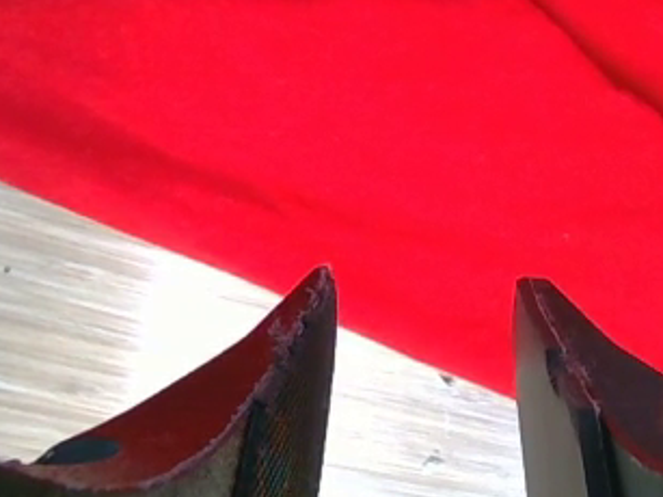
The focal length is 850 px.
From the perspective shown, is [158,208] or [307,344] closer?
[307,344]

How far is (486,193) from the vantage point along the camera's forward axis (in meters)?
0.23

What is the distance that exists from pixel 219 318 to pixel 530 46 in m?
0.12

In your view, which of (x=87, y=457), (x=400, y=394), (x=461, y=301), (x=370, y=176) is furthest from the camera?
(x=400, y=394)

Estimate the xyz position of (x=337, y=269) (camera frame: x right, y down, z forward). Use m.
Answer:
(0.002, 0.006, 0.247)

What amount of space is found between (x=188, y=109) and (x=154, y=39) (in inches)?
0.77

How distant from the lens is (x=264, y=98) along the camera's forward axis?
0.703 feet

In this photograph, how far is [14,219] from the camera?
0.777 feet

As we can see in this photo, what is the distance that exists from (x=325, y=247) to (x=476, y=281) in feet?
0.15

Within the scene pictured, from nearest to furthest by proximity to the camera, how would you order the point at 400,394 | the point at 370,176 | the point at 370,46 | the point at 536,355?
the point at 536,355, the point at 370,46, the point at 370,176, the point at 400,394

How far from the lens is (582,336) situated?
0.11 m

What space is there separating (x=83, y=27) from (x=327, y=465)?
0.17 meters

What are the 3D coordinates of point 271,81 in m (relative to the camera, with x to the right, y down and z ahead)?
(-0.015, -0.041, 0.211)

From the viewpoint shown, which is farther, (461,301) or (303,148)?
(461,301)

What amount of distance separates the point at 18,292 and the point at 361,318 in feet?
0.32

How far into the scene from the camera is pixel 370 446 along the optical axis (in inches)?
11.86

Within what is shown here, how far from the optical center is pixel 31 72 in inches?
8.15

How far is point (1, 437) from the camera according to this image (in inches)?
11.32

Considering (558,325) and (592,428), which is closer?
(592,428)

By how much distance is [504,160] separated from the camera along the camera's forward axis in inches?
8.95

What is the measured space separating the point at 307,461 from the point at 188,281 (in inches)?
5.54

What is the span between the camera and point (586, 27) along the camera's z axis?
0.673 ft

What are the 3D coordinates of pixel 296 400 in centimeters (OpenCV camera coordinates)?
(-0.4, 1.9, 10.8)
